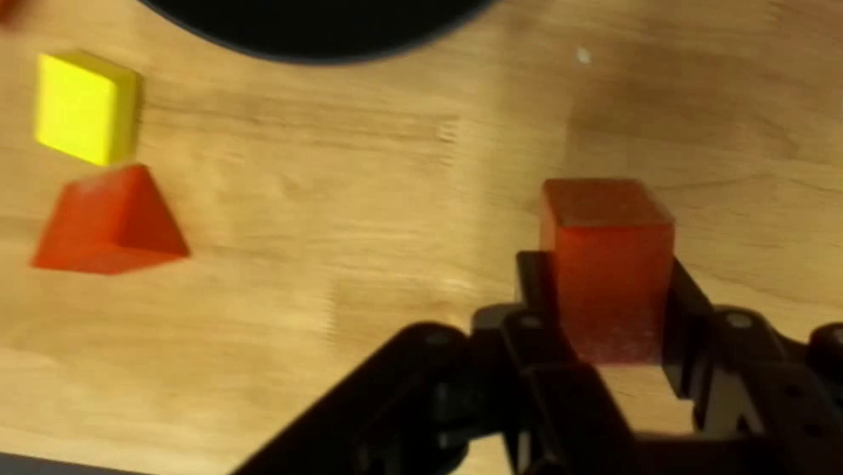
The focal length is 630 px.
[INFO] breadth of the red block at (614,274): 2.8 centimetres.
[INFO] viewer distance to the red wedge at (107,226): 25.2 centimetres.
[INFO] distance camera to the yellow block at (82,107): 24.5 centimetres.
